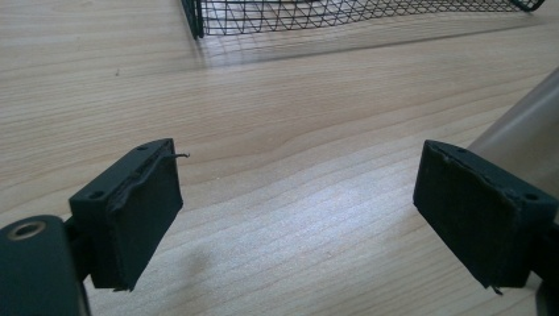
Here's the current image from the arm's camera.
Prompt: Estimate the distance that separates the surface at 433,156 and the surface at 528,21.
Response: I'd say 33.7 cm.

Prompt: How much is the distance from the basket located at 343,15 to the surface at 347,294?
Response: 24.0 cm or so.

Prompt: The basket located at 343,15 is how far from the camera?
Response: It's about 26.5 cm away.

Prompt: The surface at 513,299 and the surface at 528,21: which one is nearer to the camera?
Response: The surface at 513,299 is nearer the lens.

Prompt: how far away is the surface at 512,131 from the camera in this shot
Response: 13.3 cm, roughly.

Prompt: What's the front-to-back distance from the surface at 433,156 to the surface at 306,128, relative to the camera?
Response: Around 8.9 cm deeper.

